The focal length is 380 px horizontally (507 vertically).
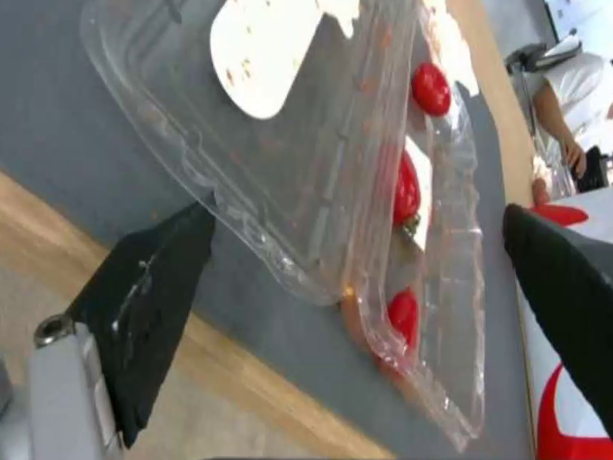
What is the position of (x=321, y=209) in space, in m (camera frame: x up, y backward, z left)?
(0.007, -0.166, -0.007)

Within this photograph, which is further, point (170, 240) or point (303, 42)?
point (303, 42)

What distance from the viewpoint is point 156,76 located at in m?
0.120

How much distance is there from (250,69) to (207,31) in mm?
19

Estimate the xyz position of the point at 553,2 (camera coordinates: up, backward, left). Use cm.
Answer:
(119.3, -246.3, -172.8)

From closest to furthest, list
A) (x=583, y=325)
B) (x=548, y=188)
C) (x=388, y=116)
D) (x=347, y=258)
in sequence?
(x=583, y=325)
(x=347, y=258)
(x=388, y=116)
(x=548, y=188)

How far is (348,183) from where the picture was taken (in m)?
0.184

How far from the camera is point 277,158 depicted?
0.500ft

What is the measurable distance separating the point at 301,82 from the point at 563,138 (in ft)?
6.448

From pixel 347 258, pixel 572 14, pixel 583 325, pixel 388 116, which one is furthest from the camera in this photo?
pixel 572 14

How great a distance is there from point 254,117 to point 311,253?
4.7cm

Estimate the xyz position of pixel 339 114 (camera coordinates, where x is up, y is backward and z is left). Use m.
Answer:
(0.045, -0.191, -0.017)

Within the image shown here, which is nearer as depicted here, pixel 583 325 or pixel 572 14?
pixel 583 325

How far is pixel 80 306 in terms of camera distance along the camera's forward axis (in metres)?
0.081

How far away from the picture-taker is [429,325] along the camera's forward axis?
222 millimetres

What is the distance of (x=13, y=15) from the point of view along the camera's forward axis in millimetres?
92

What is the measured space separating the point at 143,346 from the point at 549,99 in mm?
2123

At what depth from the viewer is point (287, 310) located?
0.471 ft

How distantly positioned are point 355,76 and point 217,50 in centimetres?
9.7

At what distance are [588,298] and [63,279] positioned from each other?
0.424 feet

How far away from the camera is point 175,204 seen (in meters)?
0.119

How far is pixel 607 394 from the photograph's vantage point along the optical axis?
79mm

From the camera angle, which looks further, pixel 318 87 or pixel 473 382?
pixel 473 382
